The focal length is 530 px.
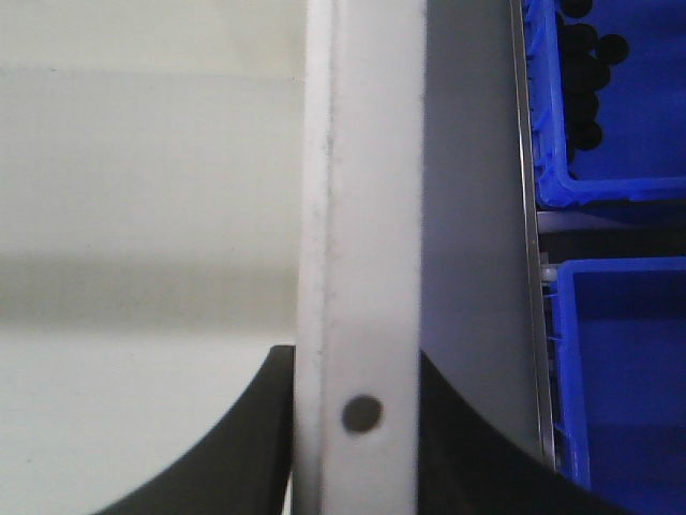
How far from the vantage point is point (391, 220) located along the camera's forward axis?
3.09 inches

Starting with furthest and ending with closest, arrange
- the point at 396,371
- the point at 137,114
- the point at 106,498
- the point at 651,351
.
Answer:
the point at 651,351 → the point at 137,114 → the point at 106,498 → the point at 396,371

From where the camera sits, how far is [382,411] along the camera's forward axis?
0.251ft

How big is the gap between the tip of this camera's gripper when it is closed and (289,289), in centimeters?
21.1

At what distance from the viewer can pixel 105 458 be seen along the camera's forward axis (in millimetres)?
294

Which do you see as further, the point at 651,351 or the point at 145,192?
the point at 651,351

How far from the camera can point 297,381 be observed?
8.1 centimetres

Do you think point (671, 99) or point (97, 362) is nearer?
point (97, 362)

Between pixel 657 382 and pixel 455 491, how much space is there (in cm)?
89.1

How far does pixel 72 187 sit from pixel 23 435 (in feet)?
0.513

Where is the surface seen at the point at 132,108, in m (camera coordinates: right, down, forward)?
(-0.153, -0.096, 0.390)

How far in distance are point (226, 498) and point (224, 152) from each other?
0.321m

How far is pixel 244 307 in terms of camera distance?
31.6cm

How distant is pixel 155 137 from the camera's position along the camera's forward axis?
37.5cm

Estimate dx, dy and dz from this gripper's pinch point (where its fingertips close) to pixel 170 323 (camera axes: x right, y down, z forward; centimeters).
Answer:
(-10.1, 1.9, 19.4)

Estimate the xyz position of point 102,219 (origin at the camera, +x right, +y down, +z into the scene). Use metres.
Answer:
(-0.155, -0.014, 0.345)

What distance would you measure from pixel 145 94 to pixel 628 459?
0.819 meters

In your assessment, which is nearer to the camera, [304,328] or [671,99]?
[304,328]

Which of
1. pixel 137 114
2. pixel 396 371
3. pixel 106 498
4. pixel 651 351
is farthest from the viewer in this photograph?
pixel 651 351

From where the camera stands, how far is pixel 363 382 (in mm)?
77

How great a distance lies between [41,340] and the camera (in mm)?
318

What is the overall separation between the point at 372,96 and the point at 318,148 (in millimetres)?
11

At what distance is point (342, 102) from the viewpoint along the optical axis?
0.080 m

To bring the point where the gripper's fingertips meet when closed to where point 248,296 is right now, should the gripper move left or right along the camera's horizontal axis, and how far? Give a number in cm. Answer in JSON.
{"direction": "left", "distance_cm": 5.7}

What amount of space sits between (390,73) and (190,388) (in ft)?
0.869

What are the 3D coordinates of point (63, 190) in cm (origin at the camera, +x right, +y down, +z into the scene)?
(-18.7, -3.4, 35.9)

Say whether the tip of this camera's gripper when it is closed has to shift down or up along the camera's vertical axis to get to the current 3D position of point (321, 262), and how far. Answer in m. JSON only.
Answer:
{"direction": "up", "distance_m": 0.027}
